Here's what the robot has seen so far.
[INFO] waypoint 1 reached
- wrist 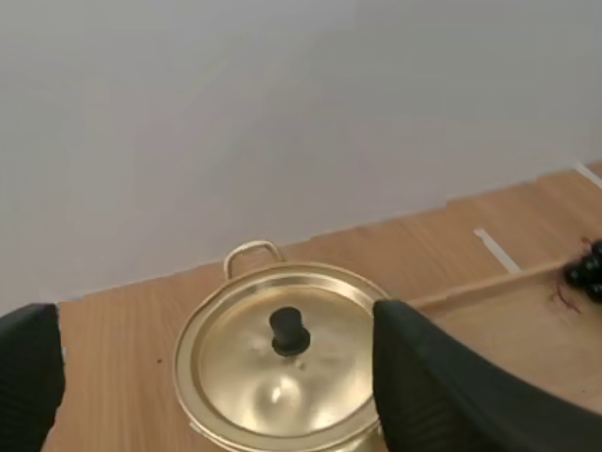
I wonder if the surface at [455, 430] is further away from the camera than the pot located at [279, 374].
No.

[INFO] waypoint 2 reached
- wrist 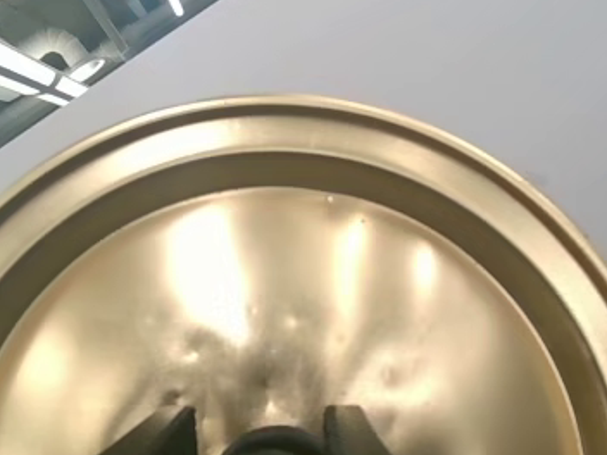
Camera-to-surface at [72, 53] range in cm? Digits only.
264.0

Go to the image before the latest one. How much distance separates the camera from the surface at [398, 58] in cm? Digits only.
51.6

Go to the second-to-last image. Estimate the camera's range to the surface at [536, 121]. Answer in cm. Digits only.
60.4

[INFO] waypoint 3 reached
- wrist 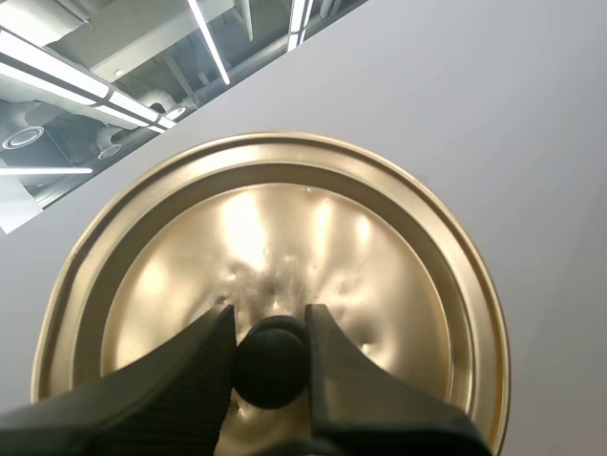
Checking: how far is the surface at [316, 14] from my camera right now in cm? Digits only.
253.9

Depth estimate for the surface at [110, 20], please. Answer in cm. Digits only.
169.8

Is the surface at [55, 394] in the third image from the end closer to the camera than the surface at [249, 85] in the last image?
Yes.

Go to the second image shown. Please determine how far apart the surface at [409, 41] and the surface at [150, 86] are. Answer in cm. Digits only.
20.4

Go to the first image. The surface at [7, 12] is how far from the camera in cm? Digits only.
40.1

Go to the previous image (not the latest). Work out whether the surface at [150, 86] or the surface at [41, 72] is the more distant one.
surface at [41, 72]

